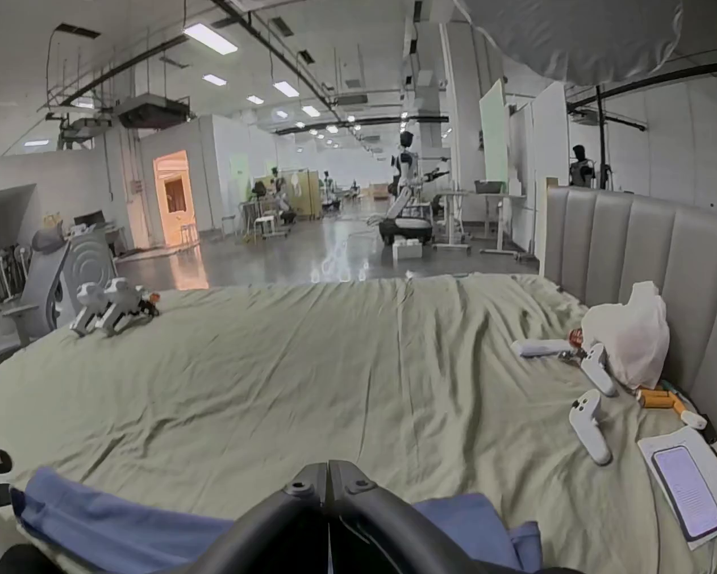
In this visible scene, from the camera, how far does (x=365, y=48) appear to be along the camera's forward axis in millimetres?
6452

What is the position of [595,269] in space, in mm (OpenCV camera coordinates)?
(673, -70, 768)

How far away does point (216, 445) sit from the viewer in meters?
0.423

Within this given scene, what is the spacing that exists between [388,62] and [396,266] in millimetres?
6125

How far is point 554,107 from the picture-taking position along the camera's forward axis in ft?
7.318

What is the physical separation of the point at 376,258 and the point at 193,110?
243.70 inches

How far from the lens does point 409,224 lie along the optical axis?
414.9 centimetres

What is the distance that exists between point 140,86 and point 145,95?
3.630ft

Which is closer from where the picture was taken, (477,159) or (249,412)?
(249,412)

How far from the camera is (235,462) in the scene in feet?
1.282

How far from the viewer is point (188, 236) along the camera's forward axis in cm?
666.5

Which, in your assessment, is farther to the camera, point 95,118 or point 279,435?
point 95,118

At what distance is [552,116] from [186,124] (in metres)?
7.276

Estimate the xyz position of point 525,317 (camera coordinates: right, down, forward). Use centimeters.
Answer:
(44.7, 7.1, 78.9)

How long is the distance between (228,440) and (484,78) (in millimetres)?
6600

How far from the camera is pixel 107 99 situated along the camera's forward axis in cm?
512.7

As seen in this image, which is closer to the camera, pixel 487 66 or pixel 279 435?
pixel 279 435

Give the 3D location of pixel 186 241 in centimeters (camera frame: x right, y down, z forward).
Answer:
(-392.6, -113.9, 670.5)

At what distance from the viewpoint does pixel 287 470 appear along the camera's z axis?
381 millimetres

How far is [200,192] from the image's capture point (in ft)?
21.802

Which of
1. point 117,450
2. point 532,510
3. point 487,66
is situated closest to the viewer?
point 532,510

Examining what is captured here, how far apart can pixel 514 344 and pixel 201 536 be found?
66.9cm

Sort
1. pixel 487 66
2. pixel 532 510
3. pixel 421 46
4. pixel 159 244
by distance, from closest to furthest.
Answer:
pixel 532 510, pixel 487 66, pixel 421 46, pixel 159 244
